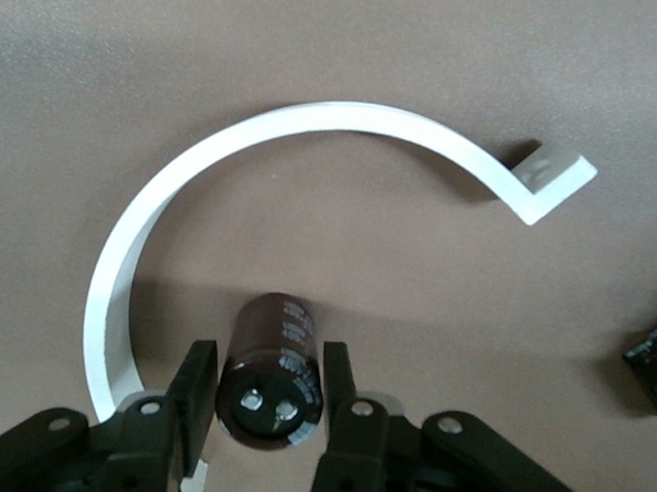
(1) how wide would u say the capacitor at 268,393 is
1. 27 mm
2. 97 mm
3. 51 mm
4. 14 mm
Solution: 1
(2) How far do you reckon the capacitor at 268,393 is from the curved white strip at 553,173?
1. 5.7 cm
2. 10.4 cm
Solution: 2
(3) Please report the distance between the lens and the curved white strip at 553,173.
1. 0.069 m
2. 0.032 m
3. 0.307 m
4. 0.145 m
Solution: 4
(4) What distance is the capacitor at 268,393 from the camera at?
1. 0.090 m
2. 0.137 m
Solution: 2
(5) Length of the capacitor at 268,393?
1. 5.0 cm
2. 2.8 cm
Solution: 1
